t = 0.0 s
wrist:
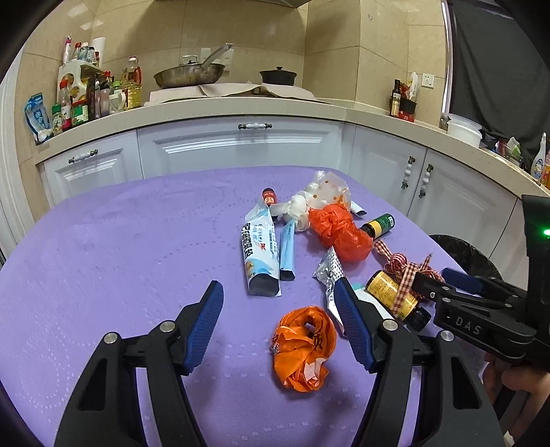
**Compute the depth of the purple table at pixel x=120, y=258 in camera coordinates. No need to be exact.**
0.19 m

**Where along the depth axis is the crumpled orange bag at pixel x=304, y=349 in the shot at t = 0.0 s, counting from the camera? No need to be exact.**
0.11 m

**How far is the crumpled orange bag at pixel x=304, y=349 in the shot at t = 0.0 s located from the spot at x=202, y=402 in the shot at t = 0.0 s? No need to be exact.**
0.08 m

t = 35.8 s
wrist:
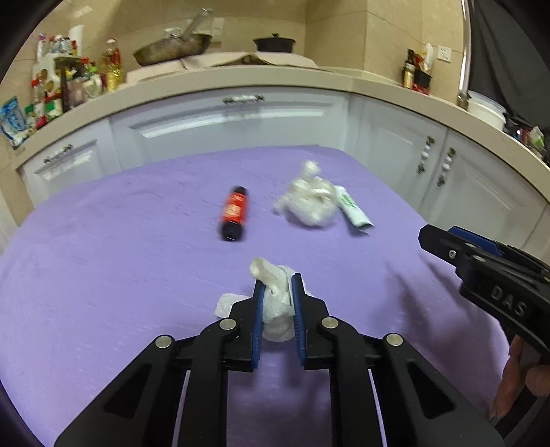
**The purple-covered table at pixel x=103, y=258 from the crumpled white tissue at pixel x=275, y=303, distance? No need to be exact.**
0.19 m

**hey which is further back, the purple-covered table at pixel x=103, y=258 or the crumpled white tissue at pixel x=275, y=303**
the purple-covered table

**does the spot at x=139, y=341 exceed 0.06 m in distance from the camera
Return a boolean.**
true

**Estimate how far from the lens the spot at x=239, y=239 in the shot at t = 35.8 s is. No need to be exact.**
0.20 m

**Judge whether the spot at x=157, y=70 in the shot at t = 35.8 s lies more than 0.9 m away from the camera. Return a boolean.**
false

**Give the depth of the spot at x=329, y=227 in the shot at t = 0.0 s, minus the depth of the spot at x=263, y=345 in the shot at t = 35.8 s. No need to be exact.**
0.09 m

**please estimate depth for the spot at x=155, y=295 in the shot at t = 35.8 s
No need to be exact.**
0.14 m

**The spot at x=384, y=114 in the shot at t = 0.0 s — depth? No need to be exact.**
0.90 m

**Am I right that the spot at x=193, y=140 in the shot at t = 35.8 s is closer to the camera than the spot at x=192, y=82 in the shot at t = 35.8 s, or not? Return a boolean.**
false

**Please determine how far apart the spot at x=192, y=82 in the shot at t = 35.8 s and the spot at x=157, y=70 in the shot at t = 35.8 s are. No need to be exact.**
0.21 m

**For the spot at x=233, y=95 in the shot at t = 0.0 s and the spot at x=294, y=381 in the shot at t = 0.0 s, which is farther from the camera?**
the spot at x=233, y=95 in the shot at t = 0.0 s

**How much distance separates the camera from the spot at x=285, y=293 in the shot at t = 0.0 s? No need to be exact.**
0.18 m

